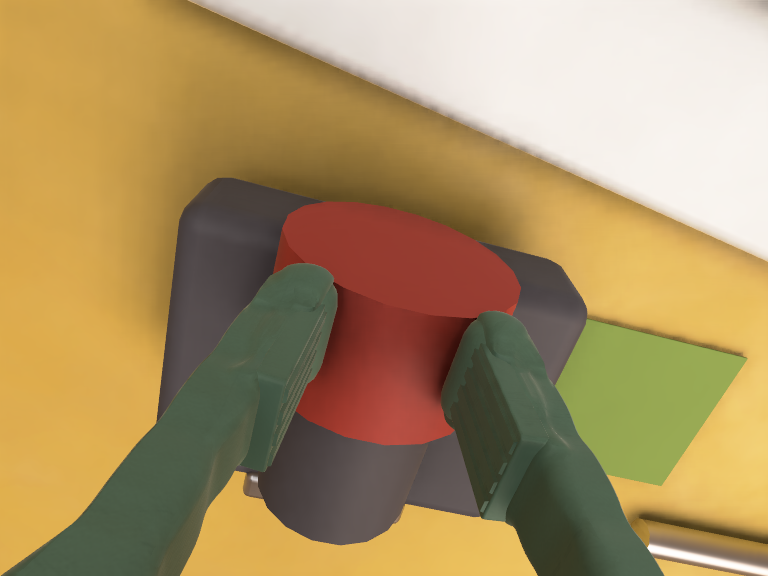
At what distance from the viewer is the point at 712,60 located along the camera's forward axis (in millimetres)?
181

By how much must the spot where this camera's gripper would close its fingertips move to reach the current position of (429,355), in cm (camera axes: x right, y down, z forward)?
(0.9, 0.3, 0.0)

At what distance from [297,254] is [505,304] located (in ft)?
0.177

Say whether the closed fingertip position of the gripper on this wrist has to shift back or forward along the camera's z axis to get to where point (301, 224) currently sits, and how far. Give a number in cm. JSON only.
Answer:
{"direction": "forward", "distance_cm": 2.0}

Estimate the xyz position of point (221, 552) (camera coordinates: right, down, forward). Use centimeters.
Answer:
(-8.9, 14.5, 31.1)

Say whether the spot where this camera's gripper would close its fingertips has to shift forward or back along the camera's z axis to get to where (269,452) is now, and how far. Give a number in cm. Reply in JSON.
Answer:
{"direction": "back", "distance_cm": 3.3}

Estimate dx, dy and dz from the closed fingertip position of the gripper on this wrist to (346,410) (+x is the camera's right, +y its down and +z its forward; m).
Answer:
(-0.011, 0.017, 0.006)

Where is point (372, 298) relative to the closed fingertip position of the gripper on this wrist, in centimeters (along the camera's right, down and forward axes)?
(-0.4, -1.1, -0.7)

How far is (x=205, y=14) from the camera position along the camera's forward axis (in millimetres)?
189

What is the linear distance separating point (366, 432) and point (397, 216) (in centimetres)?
7.1

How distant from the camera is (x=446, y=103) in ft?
0.614

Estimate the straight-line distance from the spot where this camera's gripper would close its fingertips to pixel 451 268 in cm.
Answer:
3.3

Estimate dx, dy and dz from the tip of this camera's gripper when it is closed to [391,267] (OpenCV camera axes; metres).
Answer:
(0.000, -0.019, 0.011)

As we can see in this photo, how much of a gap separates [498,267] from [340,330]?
5.7 cm

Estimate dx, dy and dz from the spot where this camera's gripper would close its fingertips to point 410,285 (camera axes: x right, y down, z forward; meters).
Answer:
(0.005, -0.014, 0.004)

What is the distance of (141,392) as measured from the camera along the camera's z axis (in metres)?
0.261

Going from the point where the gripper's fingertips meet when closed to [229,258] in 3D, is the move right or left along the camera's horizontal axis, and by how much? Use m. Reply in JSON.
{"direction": "left", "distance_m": 0.047}

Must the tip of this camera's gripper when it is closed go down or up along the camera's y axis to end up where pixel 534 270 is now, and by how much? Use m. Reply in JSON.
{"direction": "up", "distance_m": 0.019}

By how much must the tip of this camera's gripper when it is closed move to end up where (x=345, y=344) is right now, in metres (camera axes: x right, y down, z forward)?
(-0.011, 0.000, -0.001)

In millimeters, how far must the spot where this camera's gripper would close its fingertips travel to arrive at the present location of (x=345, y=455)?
43
